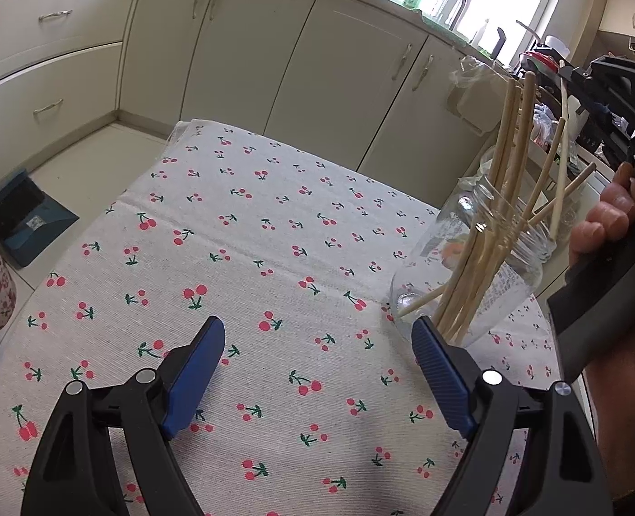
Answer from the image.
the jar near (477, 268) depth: 142 mm
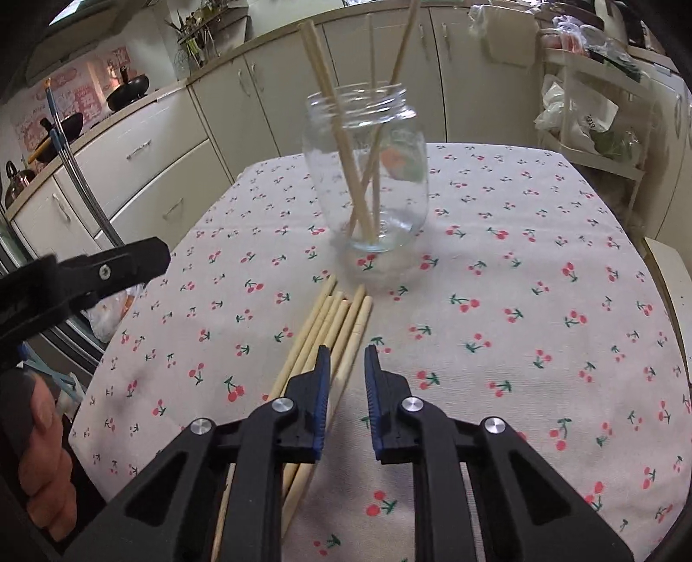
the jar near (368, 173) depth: 153 mm
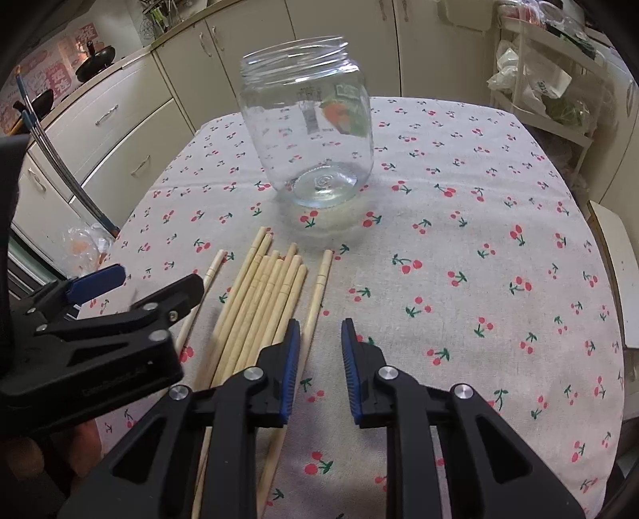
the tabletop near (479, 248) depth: 139 mm
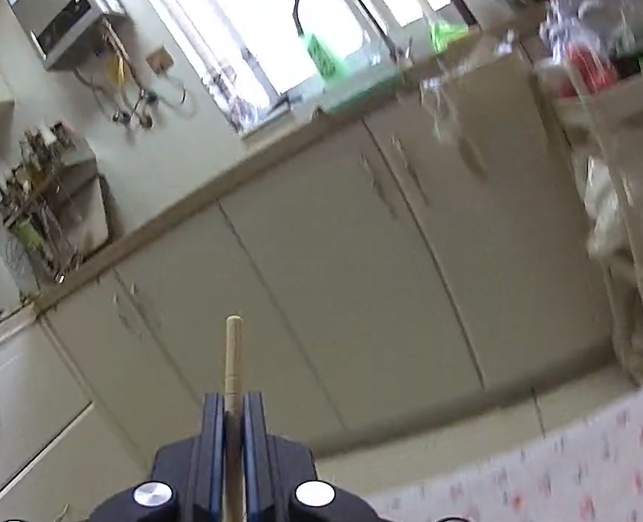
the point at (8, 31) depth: 1474 mm
